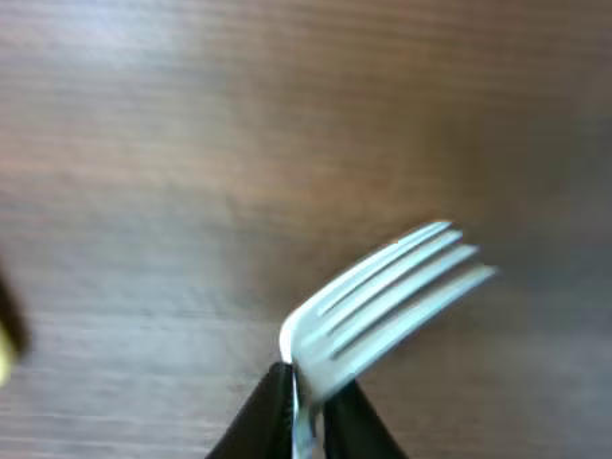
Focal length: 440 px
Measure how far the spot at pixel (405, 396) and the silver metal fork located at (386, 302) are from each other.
2.8 cm
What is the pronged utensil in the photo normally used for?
Eating food
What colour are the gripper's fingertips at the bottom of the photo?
The gripper's fingertips are black.
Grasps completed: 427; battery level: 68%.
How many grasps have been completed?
427 grasps have been completed.
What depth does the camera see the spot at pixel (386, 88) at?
8.4 cm
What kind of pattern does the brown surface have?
Streaky wood grain
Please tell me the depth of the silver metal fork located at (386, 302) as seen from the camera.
9.8 cm
